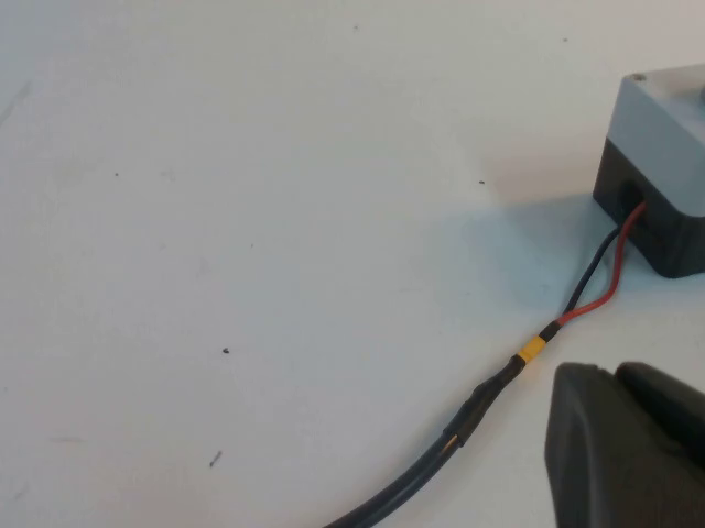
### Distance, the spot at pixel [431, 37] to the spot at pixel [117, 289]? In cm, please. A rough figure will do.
30

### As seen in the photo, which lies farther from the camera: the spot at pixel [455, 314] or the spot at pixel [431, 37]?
spot at pixel [431, 37]

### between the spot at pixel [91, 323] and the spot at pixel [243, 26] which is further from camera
spot at pixel [243, 26]

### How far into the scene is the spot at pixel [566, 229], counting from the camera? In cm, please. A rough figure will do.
33

